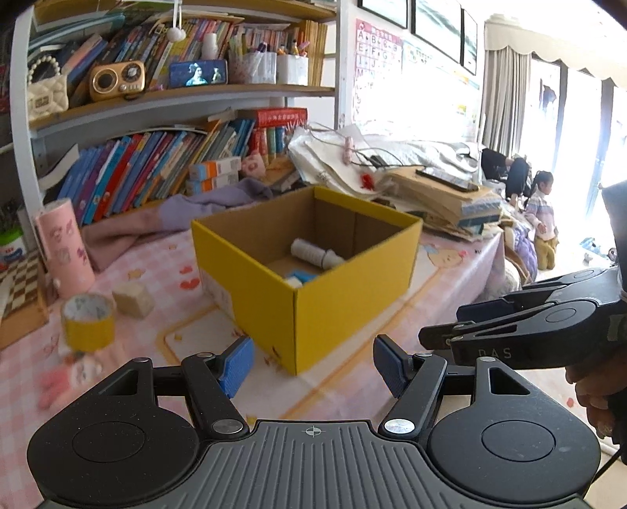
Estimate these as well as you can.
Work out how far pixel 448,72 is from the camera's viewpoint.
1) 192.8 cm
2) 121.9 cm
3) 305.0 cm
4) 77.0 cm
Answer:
1)
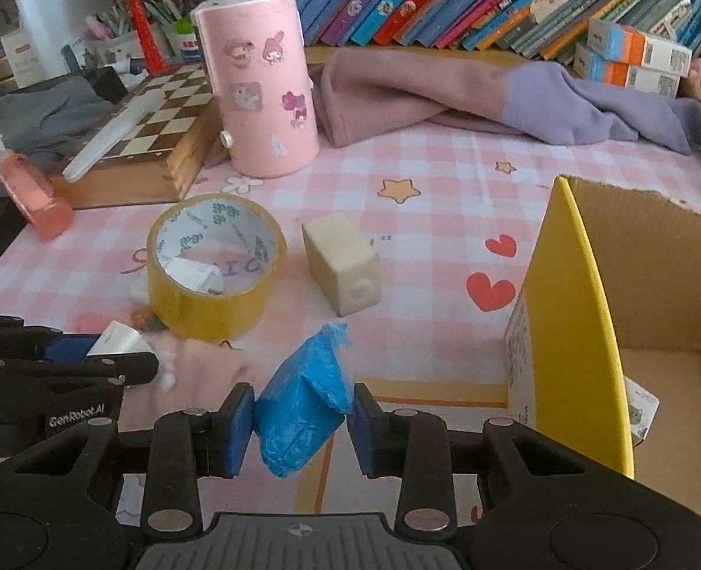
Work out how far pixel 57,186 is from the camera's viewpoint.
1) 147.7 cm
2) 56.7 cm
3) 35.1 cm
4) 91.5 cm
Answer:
3)
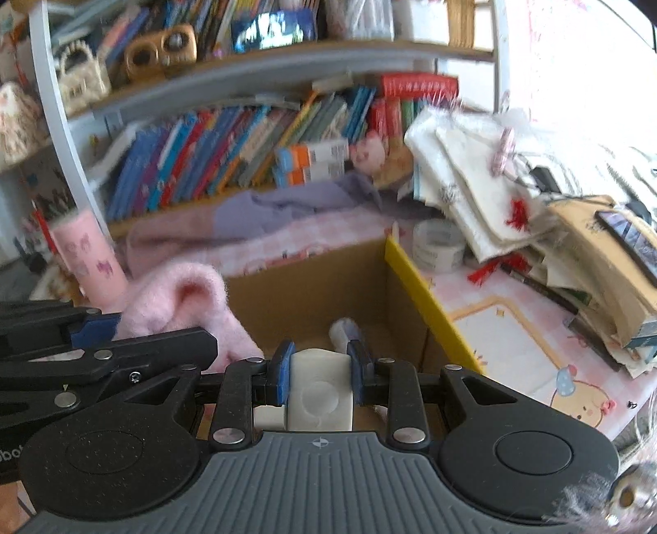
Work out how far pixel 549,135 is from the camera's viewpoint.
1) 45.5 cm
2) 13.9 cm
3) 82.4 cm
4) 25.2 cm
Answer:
3)
